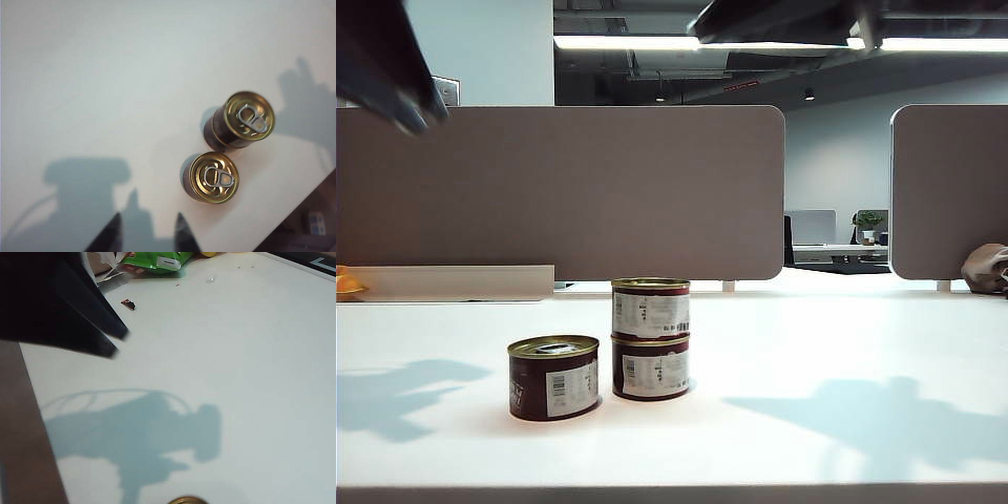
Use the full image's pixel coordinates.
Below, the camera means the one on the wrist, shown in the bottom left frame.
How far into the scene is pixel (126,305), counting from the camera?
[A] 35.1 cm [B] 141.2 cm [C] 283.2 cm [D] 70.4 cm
[D] 70.4 cm
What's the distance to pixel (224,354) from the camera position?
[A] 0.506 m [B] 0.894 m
[A] 0.506 m
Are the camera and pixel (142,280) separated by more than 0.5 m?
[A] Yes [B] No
[A] Yes
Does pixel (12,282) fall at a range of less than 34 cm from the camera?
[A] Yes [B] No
[A] Yes
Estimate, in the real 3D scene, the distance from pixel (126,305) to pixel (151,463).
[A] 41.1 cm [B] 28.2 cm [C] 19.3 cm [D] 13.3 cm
[A] 41.1 cm
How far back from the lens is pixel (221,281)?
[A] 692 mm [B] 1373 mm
[A] 692 mm
